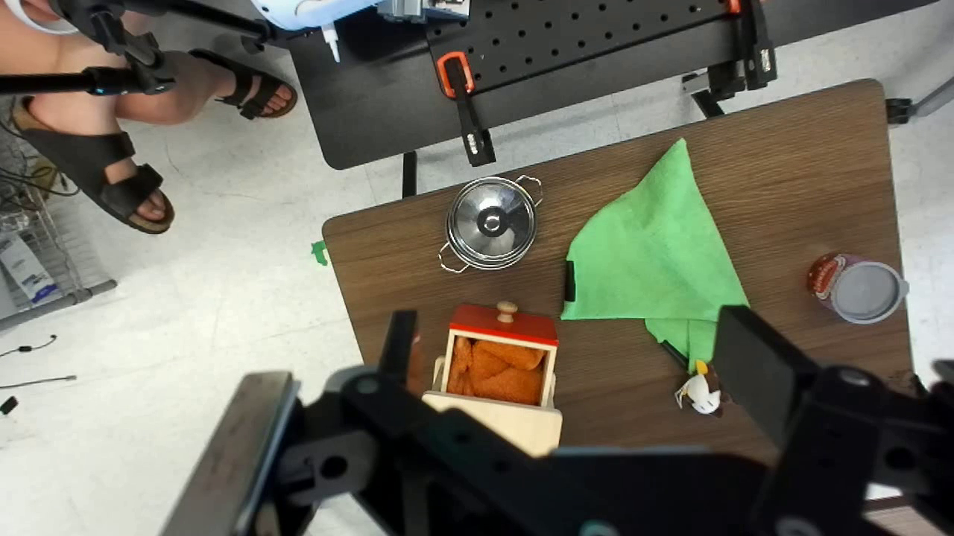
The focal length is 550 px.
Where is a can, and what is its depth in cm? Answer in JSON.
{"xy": [859, 287], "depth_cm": 55.5}
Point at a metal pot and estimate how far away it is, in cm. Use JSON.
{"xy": [492, 214], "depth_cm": 61.5}
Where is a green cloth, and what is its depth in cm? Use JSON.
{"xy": [654, 272], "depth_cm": 60.3}
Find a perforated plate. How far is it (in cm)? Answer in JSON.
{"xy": [522, 38], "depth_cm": 56.4}
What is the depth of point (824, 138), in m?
0.57
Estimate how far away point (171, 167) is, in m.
1.48
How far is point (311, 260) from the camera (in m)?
1.50
